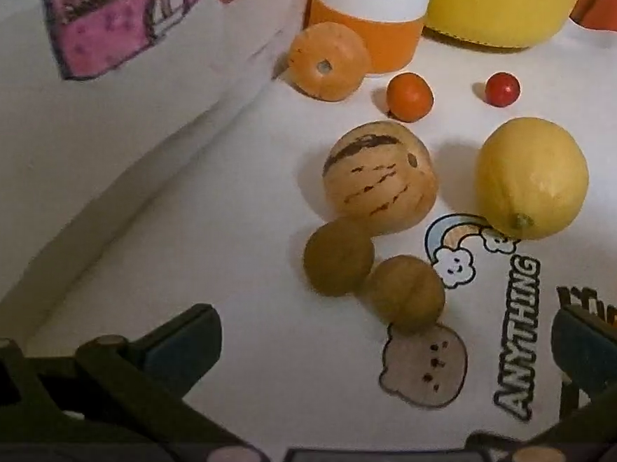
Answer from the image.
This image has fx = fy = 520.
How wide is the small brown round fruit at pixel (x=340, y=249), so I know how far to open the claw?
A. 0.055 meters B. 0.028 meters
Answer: B. 0.028 meters
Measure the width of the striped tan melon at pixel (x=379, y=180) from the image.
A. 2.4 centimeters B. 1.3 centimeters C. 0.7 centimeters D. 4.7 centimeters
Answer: D. 4.7 centimeters
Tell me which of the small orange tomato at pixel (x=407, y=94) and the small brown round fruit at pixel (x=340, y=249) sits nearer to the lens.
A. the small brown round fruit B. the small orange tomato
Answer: A. the small brown round fruit
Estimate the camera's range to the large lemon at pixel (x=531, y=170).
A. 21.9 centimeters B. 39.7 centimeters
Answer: A. 21.9 centimeters
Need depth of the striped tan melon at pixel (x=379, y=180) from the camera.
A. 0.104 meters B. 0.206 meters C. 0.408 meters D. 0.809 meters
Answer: B. 0.206 meters
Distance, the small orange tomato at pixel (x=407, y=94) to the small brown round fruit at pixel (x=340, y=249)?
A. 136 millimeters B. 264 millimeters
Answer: A. 136 millimeters
